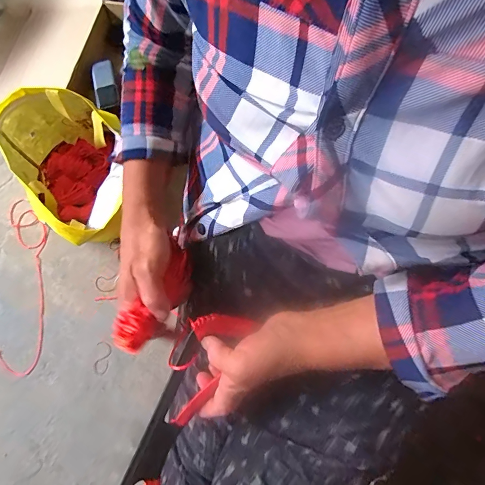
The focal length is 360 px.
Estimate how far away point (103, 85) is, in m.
0.848
